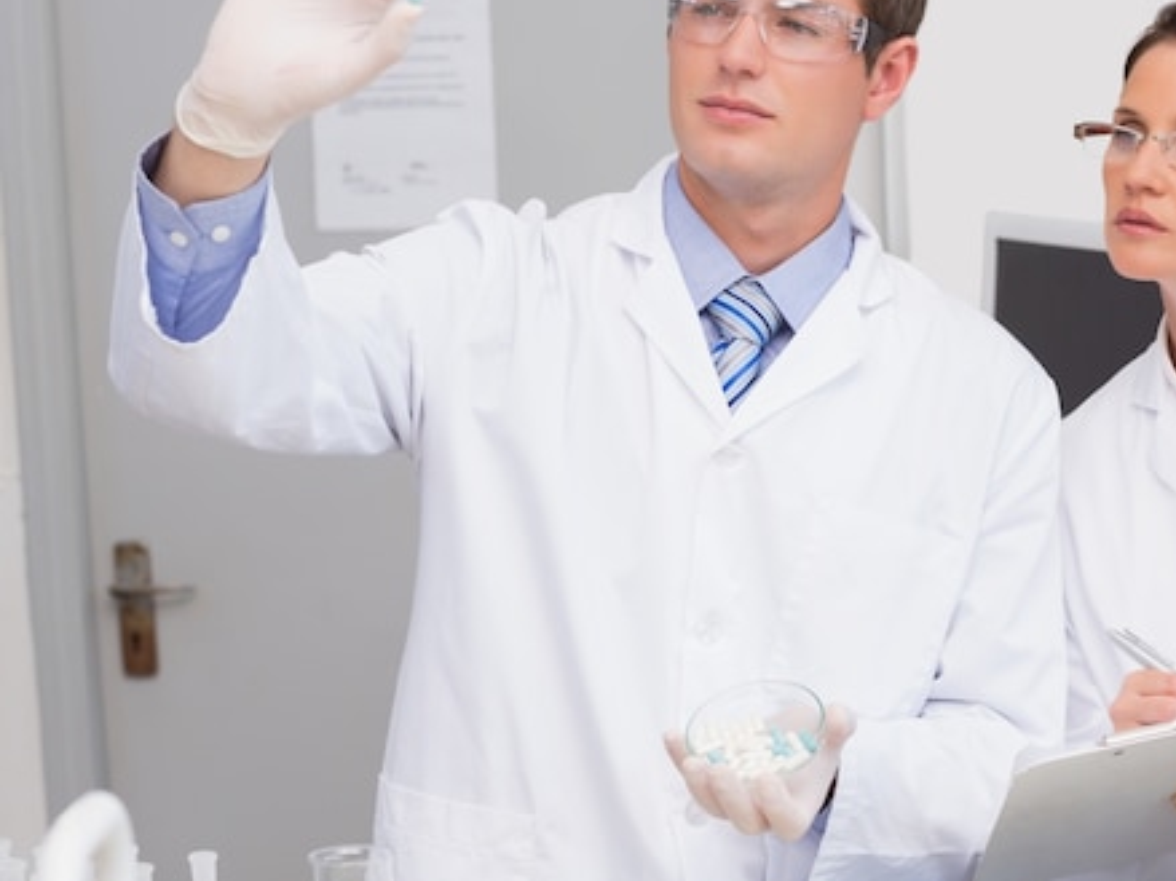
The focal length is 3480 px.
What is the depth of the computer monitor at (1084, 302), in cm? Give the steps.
Edge pixels: (990, 215), (1108, 380)
Physical span ≈ 17.3 cm
Apparent span = √((1108 − 990)² + (380 − 215)²) = 203 px
Depth = focal length × physical span ÷ apparent span = 3480 × 17.3 ÷ 203 = 296.6 cm
